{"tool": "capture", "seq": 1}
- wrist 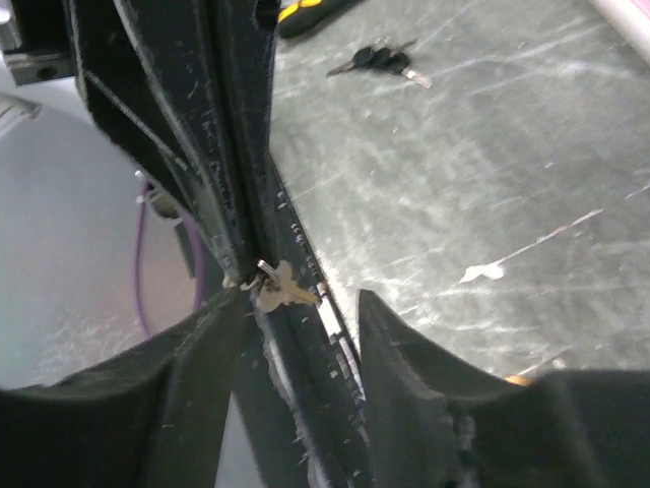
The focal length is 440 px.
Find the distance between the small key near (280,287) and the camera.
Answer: 15.5 cm
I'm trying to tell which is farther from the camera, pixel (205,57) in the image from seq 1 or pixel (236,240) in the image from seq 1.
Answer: pixel (236,240) in the image from seq 1
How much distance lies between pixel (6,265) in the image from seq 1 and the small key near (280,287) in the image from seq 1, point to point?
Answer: 58.8 cm
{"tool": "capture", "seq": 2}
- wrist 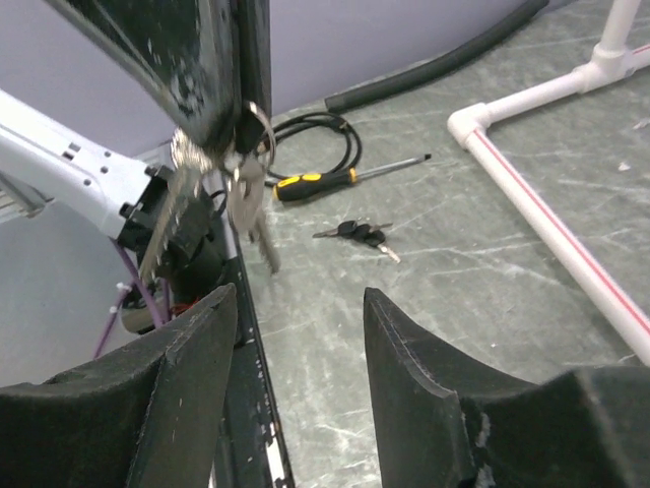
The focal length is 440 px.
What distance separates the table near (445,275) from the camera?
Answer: 45.3 cm
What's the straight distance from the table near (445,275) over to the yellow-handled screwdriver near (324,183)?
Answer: 18.6 cm
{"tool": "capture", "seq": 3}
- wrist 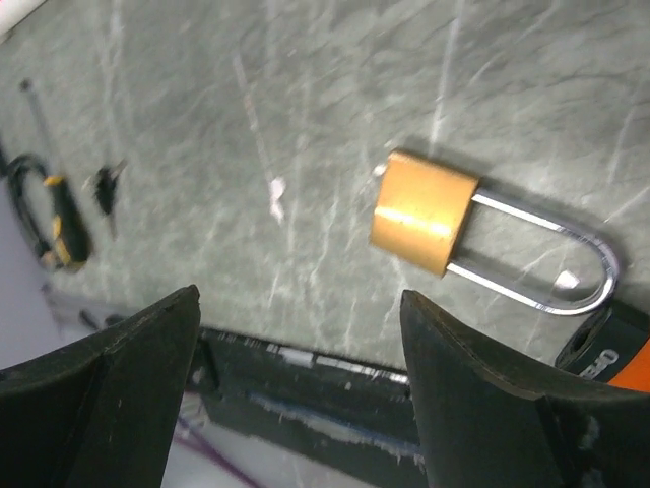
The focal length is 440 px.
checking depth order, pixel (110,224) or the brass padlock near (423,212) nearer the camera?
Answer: the brass padlock near (423,212)
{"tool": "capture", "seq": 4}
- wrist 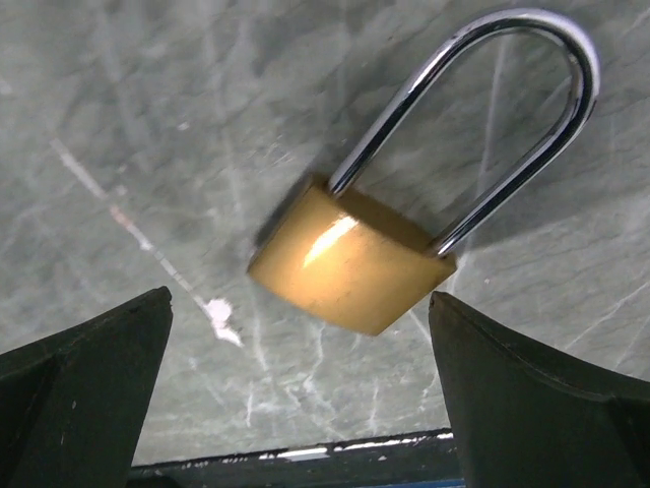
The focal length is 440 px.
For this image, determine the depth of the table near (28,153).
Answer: 14.1 cm
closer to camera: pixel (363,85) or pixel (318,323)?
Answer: pixel (363,85)
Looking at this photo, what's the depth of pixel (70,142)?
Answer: 13.7 cm
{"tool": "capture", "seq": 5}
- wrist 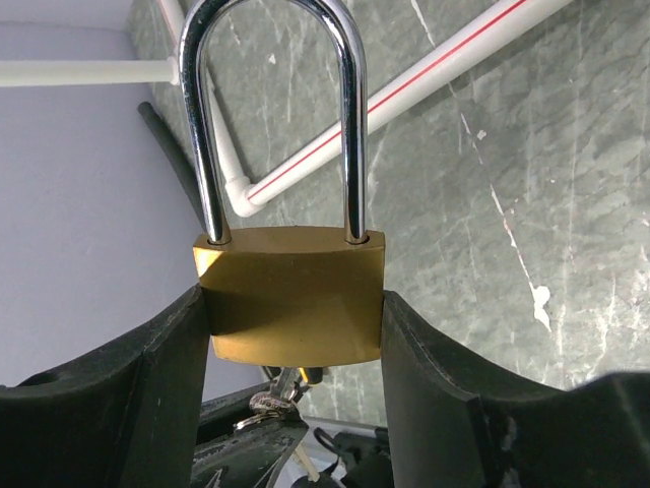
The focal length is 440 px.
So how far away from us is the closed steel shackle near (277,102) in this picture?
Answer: 49.1 cm
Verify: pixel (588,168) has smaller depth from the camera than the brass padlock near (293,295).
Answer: nope
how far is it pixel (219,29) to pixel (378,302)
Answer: 50.6 cm
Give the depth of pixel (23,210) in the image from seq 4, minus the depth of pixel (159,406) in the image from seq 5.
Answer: 6.9 cm
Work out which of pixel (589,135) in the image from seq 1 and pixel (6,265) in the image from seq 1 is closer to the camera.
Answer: pixel (589,135) in the image from seq 1
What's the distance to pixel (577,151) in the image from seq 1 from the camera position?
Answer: 34.3 cm
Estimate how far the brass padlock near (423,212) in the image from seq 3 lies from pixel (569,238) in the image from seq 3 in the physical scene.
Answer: 6.6 cm
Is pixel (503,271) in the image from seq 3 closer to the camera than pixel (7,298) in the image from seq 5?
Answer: yep
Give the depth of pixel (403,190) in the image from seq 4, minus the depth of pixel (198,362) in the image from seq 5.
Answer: 2.3 cm
